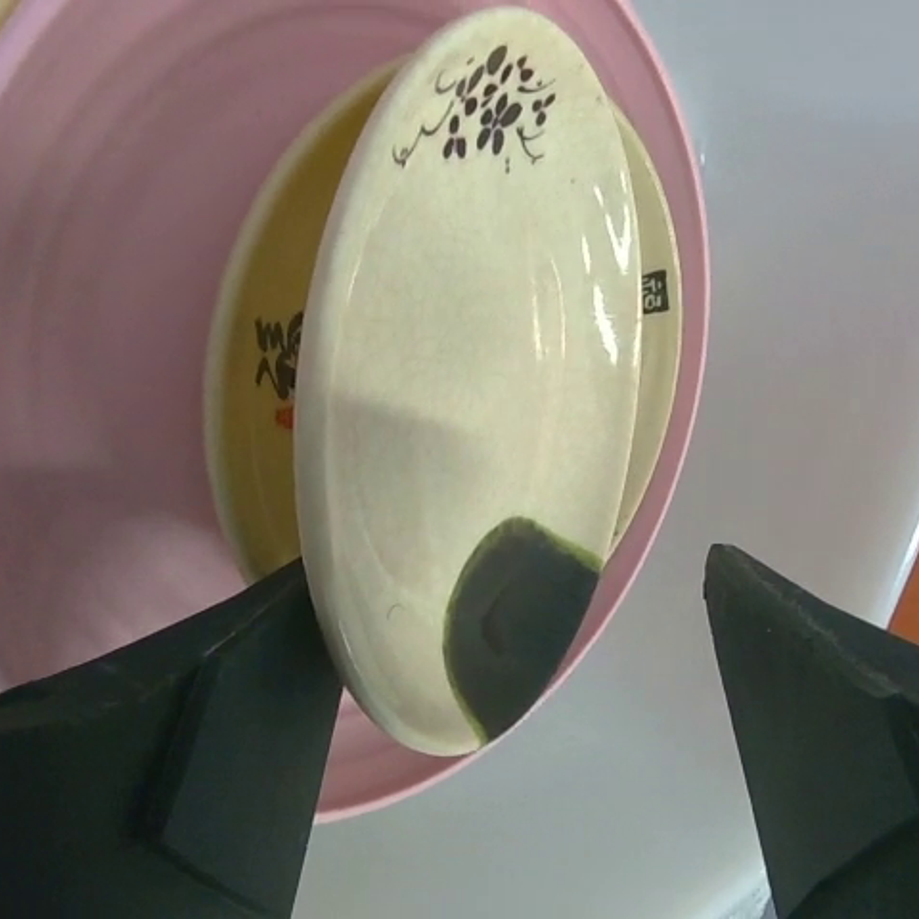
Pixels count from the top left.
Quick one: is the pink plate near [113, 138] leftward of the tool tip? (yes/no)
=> Yes.
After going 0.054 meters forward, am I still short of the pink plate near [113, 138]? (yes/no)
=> No.
